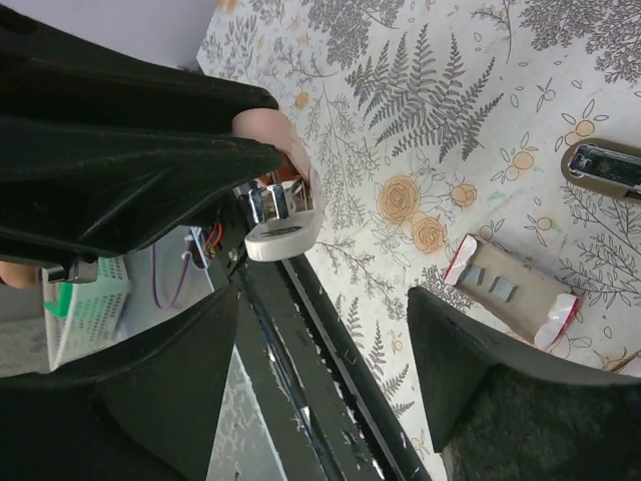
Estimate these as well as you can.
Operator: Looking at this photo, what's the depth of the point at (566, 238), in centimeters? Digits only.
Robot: 22.9
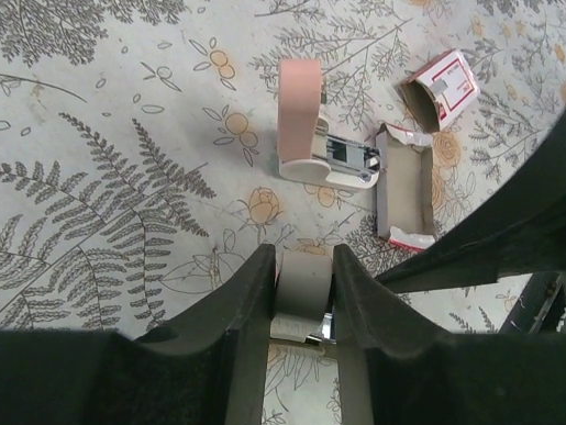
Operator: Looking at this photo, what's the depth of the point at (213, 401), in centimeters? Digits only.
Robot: 5.9
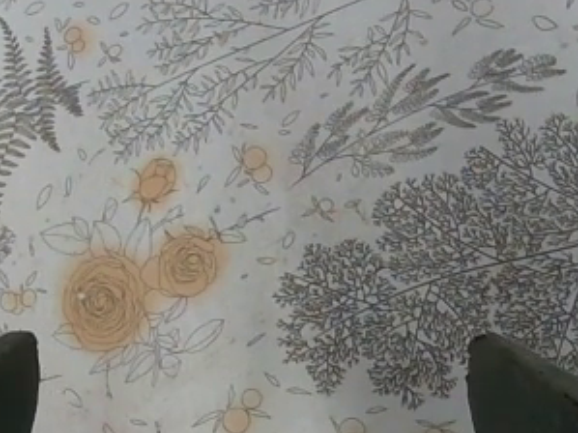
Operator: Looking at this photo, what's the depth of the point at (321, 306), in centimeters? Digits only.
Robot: 29.6
